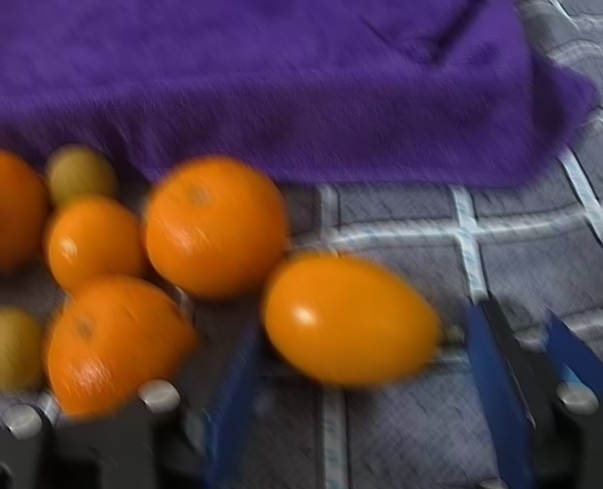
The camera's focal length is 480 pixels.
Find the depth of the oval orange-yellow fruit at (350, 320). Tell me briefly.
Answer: Looks like 0.103 metres.
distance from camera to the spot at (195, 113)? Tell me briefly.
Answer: 0.138 metres from the camera.
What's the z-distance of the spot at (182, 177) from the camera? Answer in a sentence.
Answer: It's roughly 0.126 metres from the lens.
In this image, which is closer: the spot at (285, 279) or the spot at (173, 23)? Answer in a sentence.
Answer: The spot at (285, 279) is nearer.
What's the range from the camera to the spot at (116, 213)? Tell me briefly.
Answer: Roughly 0.130 metres from the viewpoint.
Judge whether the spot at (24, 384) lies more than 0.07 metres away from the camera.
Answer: Yes.
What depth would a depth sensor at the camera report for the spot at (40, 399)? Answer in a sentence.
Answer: It's 0.124 metres away.
